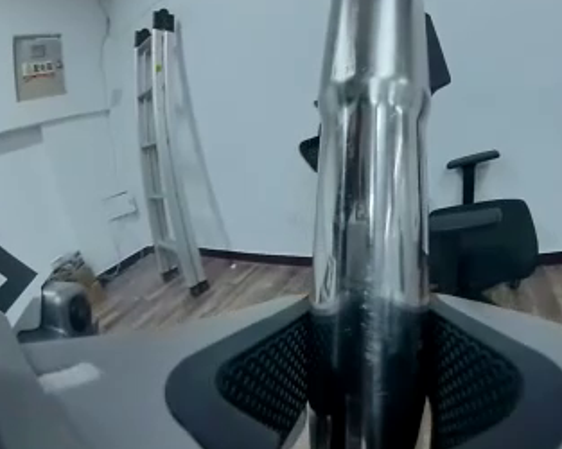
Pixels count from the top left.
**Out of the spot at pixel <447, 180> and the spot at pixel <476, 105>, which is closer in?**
the spot at pixel <476, 105>

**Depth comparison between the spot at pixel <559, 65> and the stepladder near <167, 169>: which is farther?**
the stepladder near <167, 169>

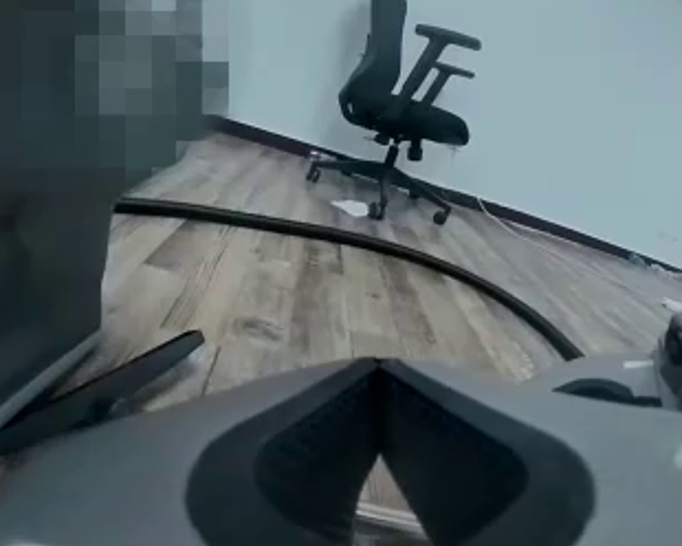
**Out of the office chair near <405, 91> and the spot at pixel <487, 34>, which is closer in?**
the office chair near <405, 91>

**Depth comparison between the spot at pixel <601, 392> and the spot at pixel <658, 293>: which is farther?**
the spot at pixel <658, 293>

